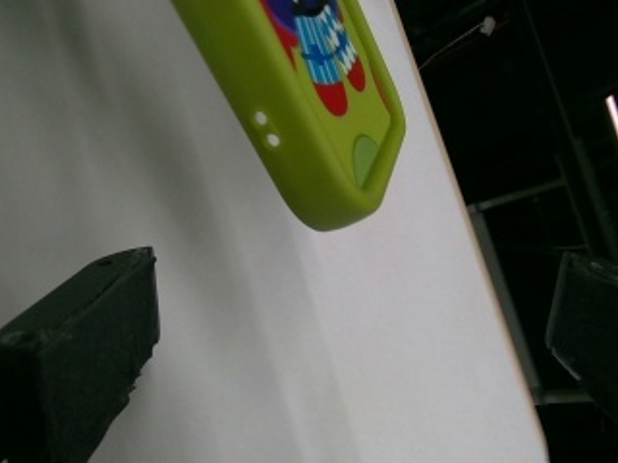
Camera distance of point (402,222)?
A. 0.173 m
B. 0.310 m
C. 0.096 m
B

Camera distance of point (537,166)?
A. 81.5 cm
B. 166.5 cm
B

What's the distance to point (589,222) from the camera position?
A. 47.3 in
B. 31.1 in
A

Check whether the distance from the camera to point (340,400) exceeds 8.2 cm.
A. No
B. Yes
B

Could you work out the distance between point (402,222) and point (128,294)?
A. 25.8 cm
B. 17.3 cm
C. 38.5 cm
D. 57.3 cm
A

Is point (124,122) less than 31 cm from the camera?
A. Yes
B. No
A

